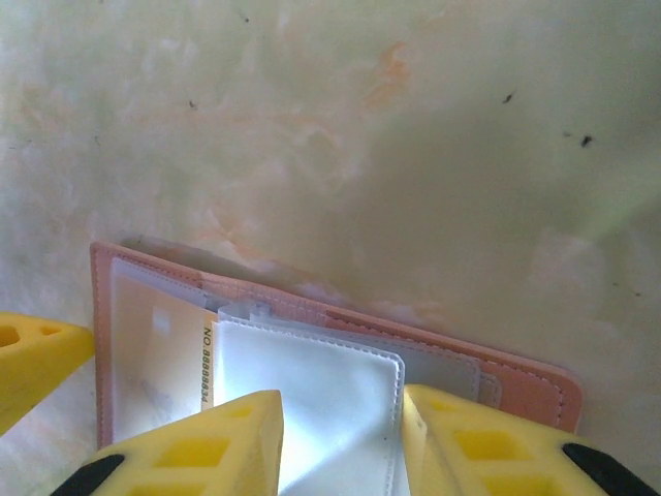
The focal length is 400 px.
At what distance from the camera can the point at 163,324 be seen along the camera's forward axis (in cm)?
13.4

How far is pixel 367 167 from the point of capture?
98 millimetres

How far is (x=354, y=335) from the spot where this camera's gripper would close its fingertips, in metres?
0.017

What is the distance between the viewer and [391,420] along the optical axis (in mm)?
97

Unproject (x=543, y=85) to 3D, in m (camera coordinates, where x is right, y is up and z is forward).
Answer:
(0.041, 0.032, 0.078)

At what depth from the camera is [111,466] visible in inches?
2.41

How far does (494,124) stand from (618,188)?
2.6 centimetres

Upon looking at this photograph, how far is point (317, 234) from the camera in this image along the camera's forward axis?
108 mm

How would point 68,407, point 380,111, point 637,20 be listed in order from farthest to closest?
point 68,407, point 380,111, point 637,20

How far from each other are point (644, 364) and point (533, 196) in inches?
1.48

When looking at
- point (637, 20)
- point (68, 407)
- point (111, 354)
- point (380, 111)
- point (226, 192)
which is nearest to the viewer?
point (637, 20)

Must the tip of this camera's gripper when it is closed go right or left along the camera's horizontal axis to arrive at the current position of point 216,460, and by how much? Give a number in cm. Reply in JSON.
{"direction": "left", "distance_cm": 2.3}

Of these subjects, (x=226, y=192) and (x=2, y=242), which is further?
(x=2, y=242)

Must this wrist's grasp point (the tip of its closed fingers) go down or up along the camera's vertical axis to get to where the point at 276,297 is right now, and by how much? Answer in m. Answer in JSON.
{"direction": "up", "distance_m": 0.023}

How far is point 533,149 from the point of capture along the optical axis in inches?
3.15

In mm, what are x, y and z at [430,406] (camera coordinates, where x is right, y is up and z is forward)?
(19, -31, 79)

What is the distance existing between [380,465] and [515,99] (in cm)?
9.0

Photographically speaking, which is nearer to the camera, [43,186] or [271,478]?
[271,478]

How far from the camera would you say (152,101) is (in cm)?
13.3

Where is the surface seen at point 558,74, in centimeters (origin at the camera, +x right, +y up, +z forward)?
(4.3, 3.3, 7.6)

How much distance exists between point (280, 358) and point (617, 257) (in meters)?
0.079

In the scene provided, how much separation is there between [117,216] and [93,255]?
18 mm

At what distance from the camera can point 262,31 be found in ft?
0.356

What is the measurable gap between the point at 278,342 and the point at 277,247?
0.027 metres

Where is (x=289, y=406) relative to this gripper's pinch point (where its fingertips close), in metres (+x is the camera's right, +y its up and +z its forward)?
(-0.014, -0.006, 0.015)

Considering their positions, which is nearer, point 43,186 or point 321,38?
point 321,38

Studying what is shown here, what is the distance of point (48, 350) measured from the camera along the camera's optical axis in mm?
150
